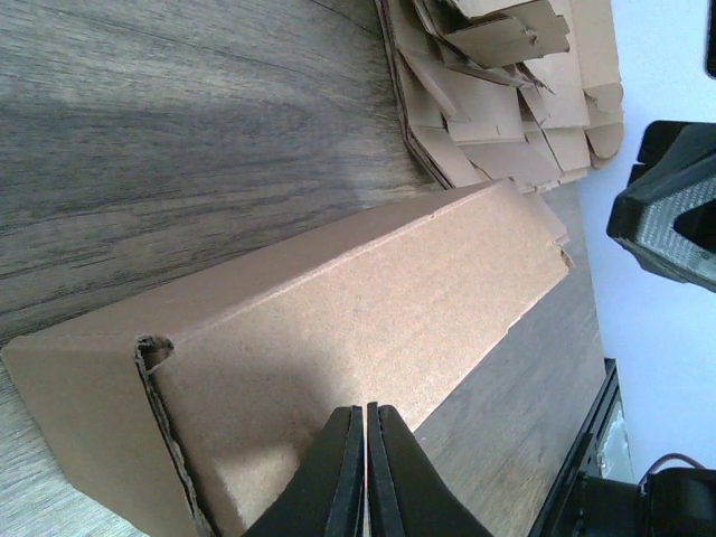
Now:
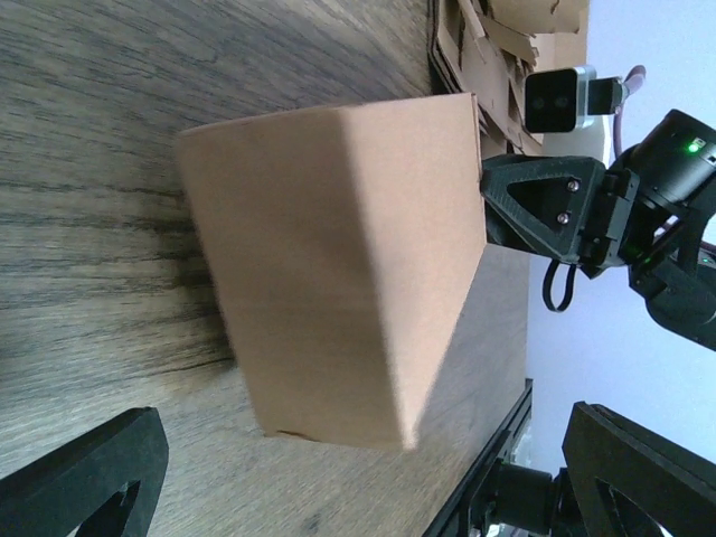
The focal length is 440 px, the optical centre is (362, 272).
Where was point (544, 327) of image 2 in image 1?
[617, 305]
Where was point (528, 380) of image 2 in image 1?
[610, 362]
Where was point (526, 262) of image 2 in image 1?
[581, 248]
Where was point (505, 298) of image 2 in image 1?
[559, 305]
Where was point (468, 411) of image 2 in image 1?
[533, 445]
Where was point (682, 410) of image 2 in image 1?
out of view
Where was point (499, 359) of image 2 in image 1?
[564, 370]
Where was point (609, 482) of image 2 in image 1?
on the gripper
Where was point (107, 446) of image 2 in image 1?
on the gripper
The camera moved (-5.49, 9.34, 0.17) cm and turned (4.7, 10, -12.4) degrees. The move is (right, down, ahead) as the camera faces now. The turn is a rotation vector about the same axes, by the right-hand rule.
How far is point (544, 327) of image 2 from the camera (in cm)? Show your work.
In image 1: (617, 305)
Lens distortion: small
With the camera's turn undone = (617, 305) rotated by (-4.7, -10, 12.4) degrees = (511, 380)
Disparity in y = 380 − 327 = 53 px
Pixels from centre = 380 − 272 = 108 px
Depth = (focal length × move down − pixels from centre × move ahead) / disparity = (440 × 9.34 − 108 × 0.17) / 53 = (4109.6 − 18.36) / 53 = 4091.24 / 53 = 77.2 cm
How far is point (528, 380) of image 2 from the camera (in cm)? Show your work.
In image 1: (610, 362)
Lens distortion: small
With the camera's turn undone = (610, 362) rotated by (-4.7, -10, 12.4) degrees = (495, 433)
Disparity in y = 433 − 380 = 53 px
Pixels from centre = 433 − 272 = 161 px
Depth = (focal length × move down − pixels from centre × move ahead) / disparity = (440 × 9.34 − 161 × 0.17) / 53 = (4109.6 − 27.37) / 53 = 4082.23 / 53 = 77.0 cm
